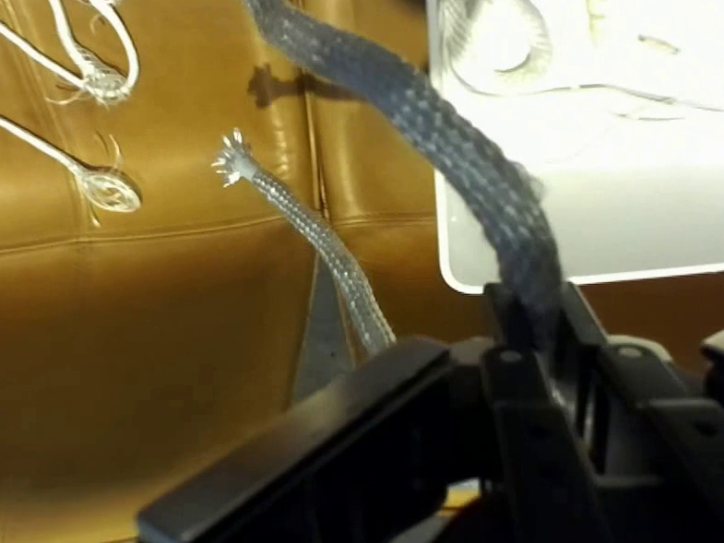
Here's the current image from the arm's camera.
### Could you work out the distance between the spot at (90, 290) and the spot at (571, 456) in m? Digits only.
0.557

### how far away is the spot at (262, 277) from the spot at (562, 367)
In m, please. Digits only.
0.434

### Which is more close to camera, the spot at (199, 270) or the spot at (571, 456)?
spot at (571, 456)

